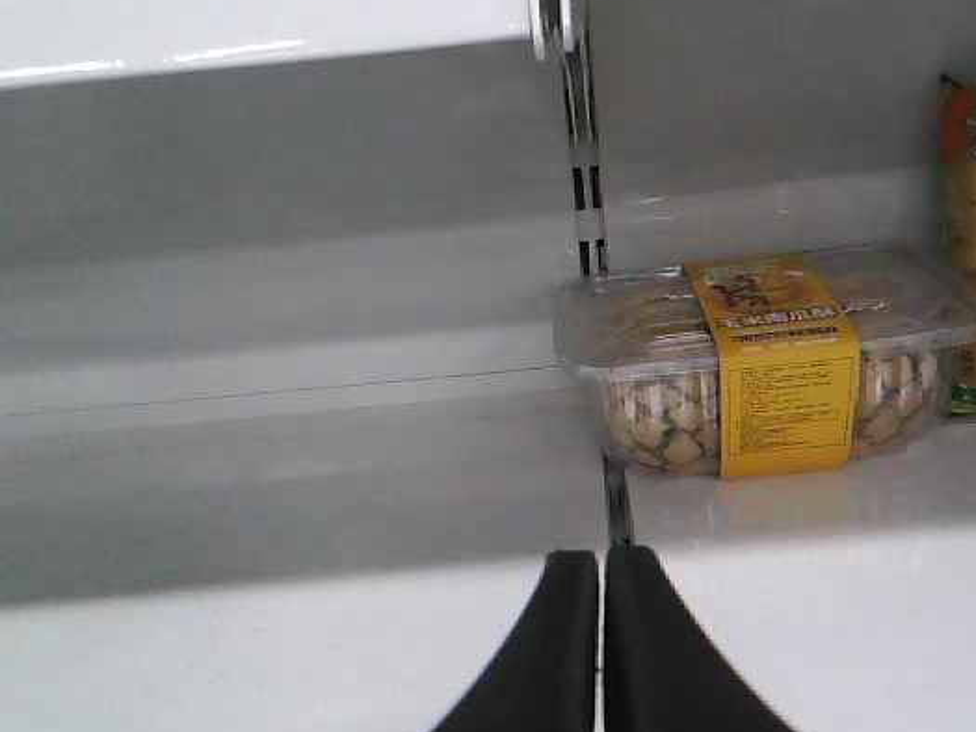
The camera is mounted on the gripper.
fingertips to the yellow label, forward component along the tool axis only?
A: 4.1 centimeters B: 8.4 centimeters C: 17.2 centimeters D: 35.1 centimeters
D
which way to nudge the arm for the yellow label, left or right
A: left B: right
B
